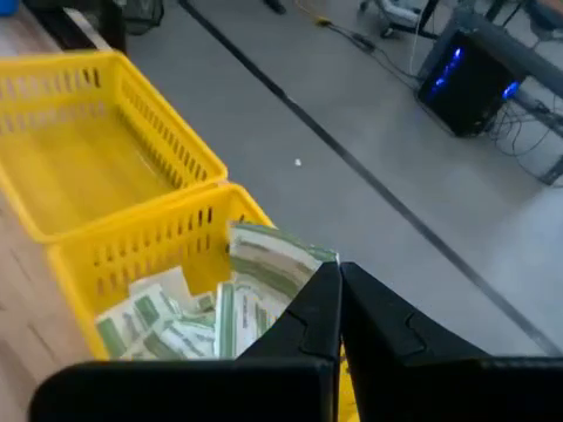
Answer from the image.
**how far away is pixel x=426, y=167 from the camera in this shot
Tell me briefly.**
In this image, the depth of pixel x=426, y=167 is roughly 2056 mm.

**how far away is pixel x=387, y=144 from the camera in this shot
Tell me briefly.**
In this image, the depth of pixel x=387, y=144 is roughly 2071 mm.

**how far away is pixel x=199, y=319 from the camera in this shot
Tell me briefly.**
In this image, the depth of pixel x=199, y=319 is roughly 209 mm.

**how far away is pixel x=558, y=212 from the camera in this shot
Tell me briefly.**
In this image, the depth of pixel x=558, y=212 is roughly 2185 mm.

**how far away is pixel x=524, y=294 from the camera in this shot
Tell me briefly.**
In this image, the depth of pixel x=524, y=294 is roughly 1631 mm.

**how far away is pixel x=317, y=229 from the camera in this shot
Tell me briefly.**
In this image, the depth of pixel x=317, y=229 is roughly 1515 mm.

